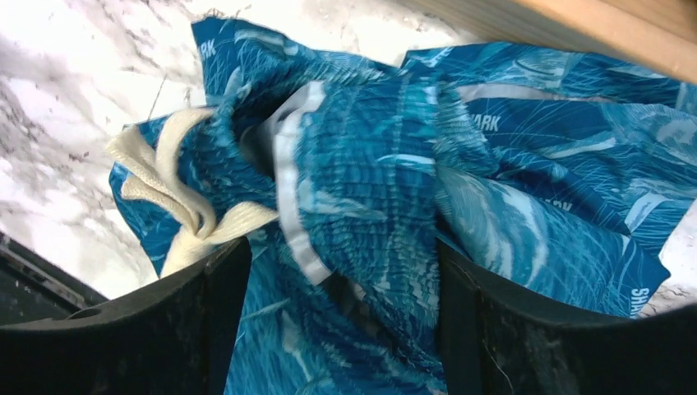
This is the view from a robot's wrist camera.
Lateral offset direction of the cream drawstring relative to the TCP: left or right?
Left.
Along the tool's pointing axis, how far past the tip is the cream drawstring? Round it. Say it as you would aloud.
One centimetre.
